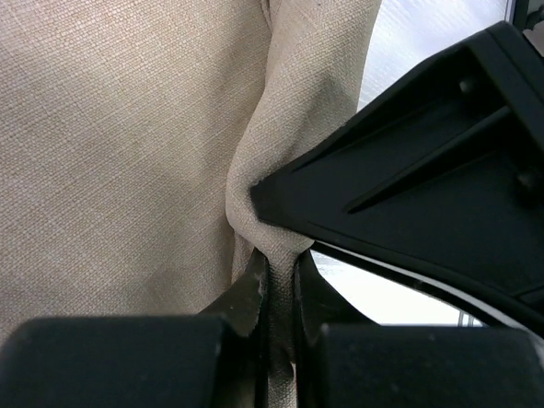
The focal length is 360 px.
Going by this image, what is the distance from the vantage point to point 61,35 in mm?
109

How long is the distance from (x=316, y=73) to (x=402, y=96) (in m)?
0.04

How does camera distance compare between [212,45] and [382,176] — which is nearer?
[382,176]

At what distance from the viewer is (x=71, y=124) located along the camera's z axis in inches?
4.42

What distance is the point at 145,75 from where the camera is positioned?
0.12m

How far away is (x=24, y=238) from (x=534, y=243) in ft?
0.45

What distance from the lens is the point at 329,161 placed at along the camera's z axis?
113mm

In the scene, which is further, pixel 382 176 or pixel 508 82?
pixel 382 176

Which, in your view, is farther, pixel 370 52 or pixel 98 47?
pixel 370 52

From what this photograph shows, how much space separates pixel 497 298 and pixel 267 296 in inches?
2.11

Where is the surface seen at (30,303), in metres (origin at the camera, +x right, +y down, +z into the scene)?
(-0.072, 0.030, 0.109)

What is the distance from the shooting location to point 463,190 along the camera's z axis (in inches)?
3.61

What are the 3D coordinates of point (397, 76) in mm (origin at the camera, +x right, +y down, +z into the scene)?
(74, -75, 209)

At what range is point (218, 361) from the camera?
37 mm

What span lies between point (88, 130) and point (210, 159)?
0.04 m

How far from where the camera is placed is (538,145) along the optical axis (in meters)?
0.07

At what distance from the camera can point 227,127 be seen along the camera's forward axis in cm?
14.4

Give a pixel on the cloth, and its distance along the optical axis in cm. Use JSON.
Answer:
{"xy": [124, 122], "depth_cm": 12.2}
